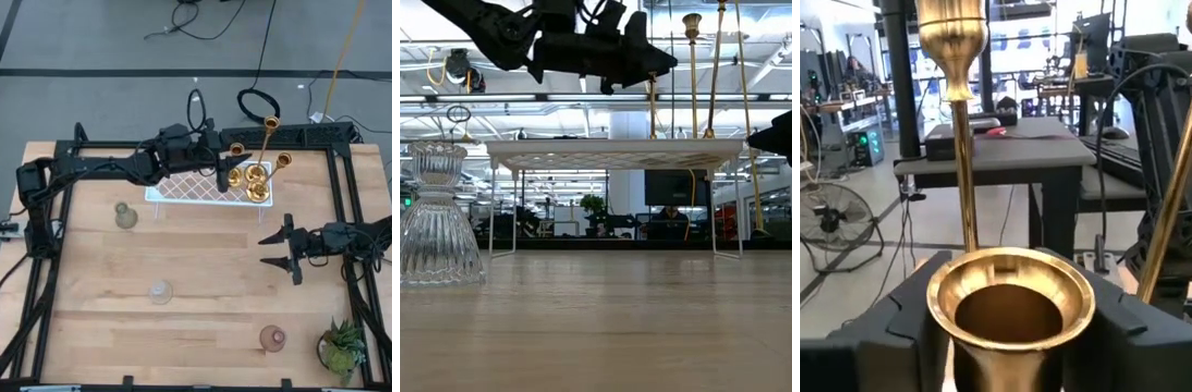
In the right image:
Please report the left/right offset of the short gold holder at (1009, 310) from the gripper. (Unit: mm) right by 3 mm
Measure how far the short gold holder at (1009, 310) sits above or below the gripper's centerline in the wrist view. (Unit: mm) down by 2 mm
